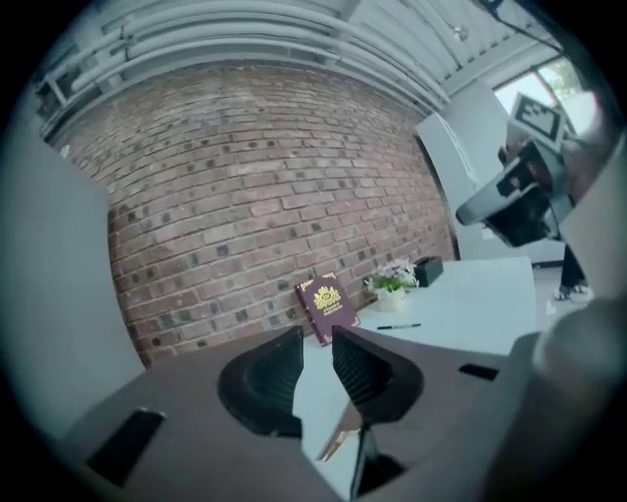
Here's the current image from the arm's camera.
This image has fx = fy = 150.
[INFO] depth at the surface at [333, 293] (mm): 514
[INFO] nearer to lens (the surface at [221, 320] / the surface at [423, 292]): surface at [221, 320]
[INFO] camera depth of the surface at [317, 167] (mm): 627
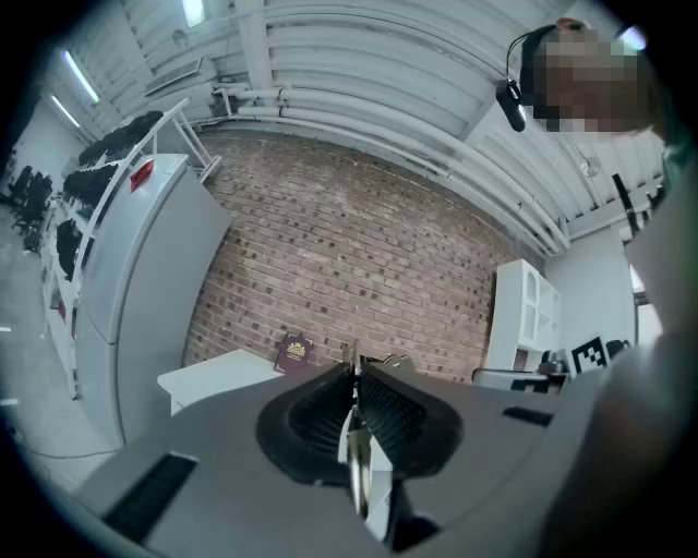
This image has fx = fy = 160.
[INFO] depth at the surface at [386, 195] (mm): 1207
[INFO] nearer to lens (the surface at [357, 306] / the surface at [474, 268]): surface at [357, 306]
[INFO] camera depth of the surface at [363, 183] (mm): 1199
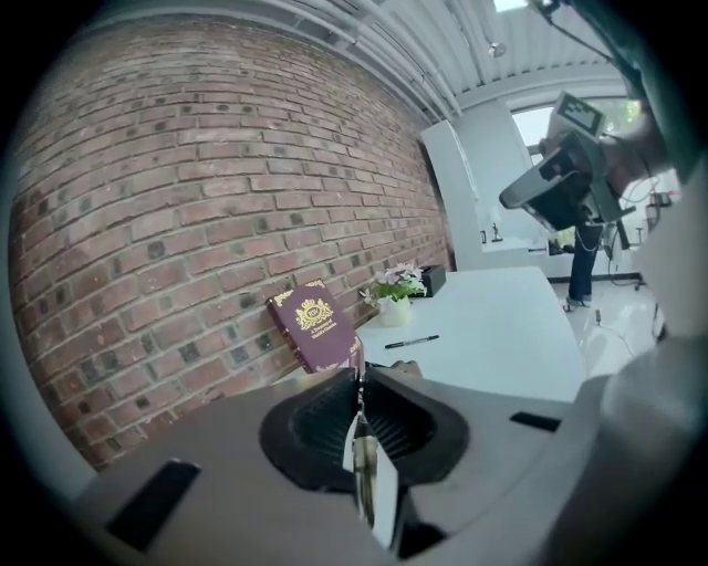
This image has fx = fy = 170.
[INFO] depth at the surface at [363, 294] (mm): 611
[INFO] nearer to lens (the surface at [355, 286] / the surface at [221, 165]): surface at [221, 165]
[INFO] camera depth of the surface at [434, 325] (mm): 456
